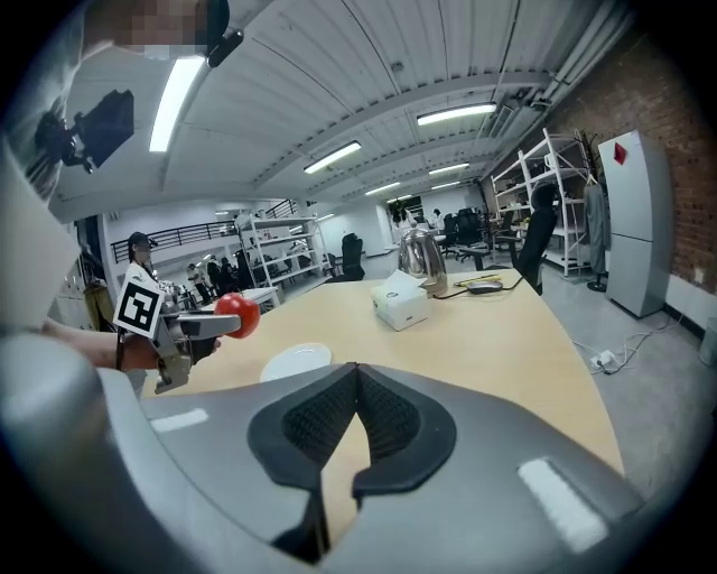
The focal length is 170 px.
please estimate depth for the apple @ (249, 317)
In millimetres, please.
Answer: 242 millimetres
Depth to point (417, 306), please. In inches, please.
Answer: 14.4 inches
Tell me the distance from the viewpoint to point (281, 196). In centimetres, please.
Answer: 389.1 centimetres
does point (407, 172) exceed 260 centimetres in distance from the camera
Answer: yep
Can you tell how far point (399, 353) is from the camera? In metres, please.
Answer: 0.295 metres
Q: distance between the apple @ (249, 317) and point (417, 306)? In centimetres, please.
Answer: 33.0 centimetres
